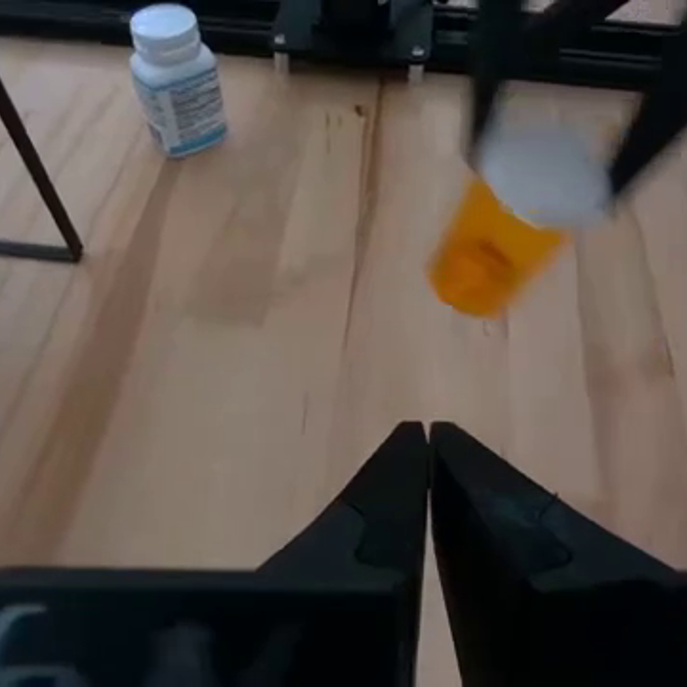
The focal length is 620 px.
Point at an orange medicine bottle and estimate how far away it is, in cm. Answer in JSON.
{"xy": [535, 199], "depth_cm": 19.0}
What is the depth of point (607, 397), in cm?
32.9
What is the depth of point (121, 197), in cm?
39.9
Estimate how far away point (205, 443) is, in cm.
30.2
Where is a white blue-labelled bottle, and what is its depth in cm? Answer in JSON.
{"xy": [174, 65], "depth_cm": 37.8}
